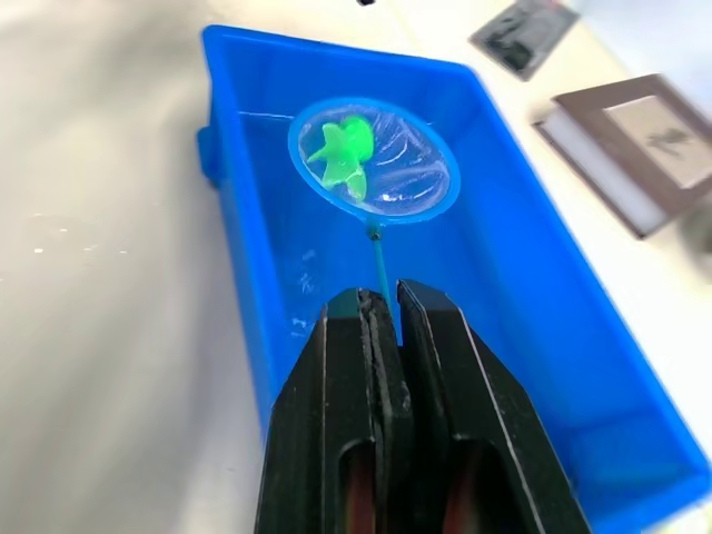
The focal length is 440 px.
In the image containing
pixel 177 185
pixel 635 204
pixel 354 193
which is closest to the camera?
pixel 354 193

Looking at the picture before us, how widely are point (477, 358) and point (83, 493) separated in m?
0.177

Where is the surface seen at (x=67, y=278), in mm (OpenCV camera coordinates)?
(-138, 7, 206)

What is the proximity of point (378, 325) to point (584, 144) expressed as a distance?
424 millimetres

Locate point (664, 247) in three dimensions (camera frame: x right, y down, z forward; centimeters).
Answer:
(28.4, -1.5, 39.6)

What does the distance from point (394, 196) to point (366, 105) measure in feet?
0.160

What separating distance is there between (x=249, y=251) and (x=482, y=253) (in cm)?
16.5

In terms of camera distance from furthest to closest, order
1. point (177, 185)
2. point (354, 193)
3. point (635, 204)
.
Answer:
point (635, 204) > point (177, 185) > point (354, 193)

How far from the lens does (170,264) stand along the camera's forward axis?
0.747 ft

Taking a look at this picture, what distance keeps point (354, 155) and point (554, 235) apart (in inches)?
5.16

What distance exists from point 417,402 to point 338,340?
0.015 meters

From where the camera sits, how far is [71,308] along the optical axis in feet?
0.656

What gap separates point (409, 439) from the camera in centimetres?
6.1

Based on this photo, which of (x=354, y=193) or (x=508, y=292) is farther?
(x=508, y=292)

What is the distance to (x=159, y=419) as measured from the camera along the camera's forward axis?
0.189 m

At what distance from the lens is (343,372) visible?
0.207ft

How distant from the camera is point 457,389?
0.061 meters

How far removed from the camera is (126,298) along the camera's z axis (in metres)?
0.211

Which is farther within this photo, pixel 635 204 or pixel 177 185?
pixel 635 204

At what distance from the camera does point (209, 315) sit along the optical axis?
0.221 meters

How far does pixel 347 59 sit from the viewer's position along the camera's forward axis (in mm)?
258

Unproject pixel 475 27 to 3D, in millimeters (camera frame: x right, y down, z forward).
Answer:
(136, -269, 491)
